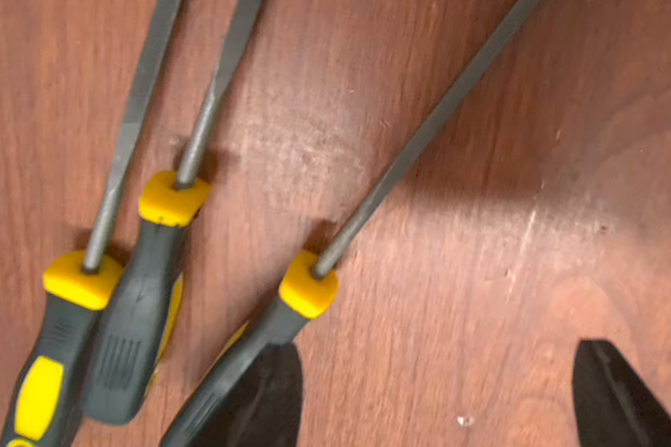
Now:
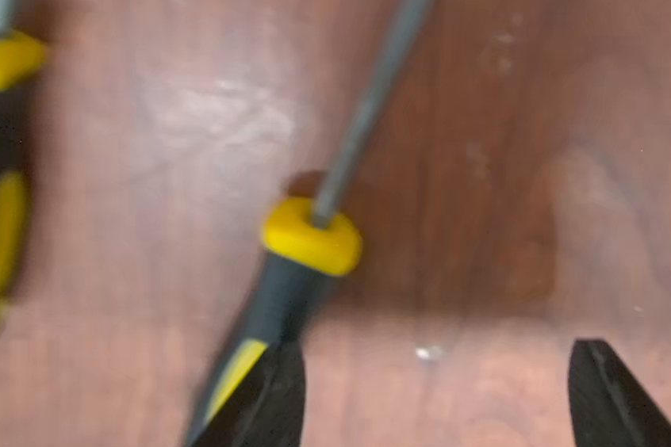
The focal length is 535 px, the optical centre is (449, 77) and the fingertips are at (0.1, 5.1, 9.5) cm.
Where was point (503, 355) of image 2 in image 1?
[523, 427]
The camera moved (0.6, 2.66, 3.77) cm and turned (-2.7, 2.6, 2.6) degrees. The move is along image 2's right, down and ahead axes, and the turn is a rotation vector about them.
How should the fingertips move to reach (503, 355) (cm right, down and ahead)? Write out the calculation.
Match in image 1: (523, 427)
Lens distortion: small, but non-square pixels can throw off triangulation
Depth by eye ≈ 11.3 cm
Right of the camera ≈ 1.2 cm
Down from the camera ≈ 5.5 cm
Offset = (right, down, depth) - fingertips = (1.2, 5.5, 11.3) - (0.1, 5.1, 9.5) = (1.1, 0.4, 1.8) cm
Between the fingers? maybe
